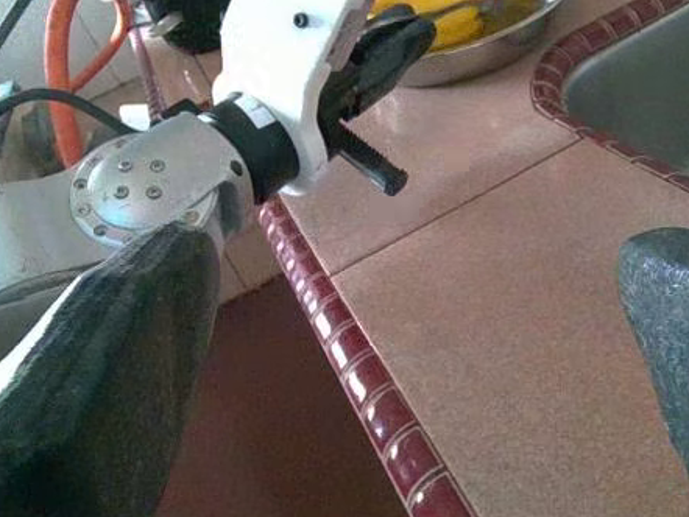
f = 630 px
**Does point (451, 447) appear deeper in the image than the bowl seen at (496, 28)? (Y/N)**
N.

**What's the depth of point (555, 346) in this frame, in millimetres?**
The estimated depth of point (555, 346) from the camera is 213 mm.

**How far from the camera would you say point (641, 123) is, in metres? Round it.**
The camera is separated from point (641, 123) by 0.41 m.

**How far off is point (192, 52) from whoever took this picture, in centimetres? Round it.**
Point (192, 52) lies at roughly 63 cm from the camera.

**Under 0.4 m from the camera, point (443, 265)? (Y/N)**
Y.

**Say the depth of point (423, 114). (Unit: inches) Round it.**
Seen from the camera, point (423, 114) lies at a depth of 14 in.

